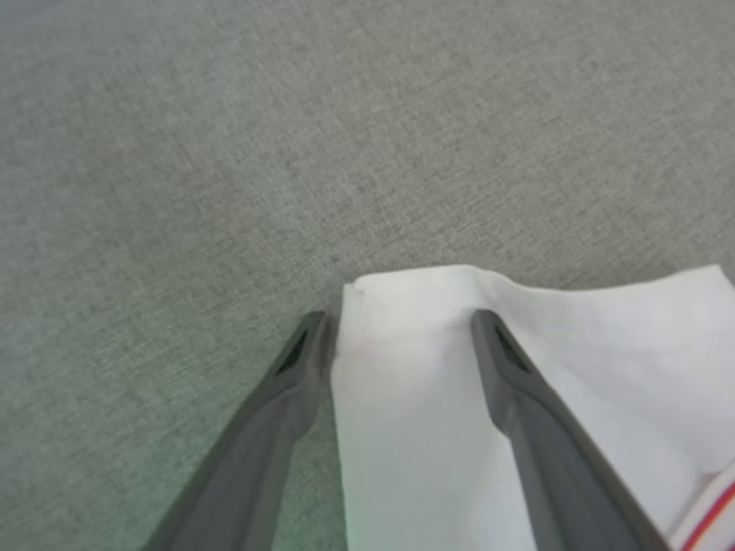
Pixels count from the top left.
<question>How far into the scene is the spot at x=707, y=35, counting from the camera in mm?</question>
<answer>about 124 mm</answer>
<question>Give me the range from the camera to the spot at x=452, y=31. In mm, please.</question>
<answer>about 116 mm</answer>
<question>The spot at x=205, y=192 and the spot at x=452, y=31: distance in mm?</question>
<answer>about 91 mm</answer>
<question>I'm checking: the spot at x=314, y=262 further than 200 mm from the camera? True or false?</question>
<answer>false</answer>
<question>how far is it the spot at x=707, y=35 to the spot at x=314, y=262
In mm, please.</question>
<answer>about 166 mm</answer>
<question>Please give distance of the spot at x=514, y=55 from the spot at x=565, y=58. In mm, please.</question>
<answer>about 18 mm</answer>
